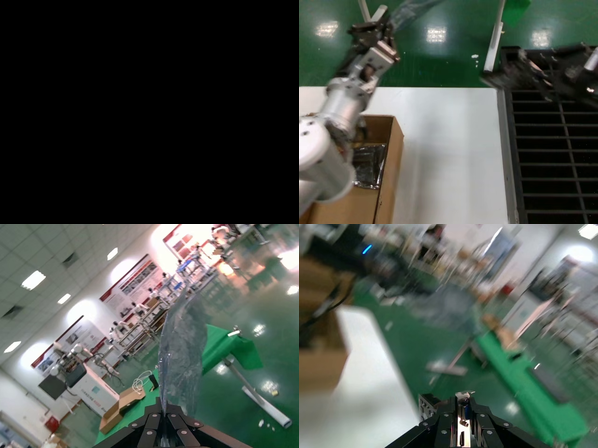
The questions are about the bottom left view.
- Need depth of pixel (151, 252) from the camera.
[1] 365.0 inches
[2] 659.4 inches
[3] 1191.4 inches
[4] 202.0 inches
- [1]
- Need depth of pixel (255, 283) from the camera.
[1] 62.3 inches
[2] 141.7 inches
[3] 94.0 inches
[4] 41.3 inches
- [2]
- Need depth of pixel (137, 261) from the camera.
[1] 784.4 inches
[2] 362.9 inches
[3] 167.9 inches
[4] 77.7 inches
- [2]
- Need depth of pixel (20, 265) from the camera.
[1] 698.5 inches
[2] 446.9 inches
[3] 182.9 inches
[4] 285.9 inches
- [3]
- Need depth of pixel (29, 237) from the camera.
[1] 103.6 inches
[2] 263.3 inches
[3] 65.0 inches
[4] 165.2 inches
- [4]
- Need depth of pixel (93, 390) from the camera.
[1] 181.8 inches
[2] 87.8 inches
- [2]
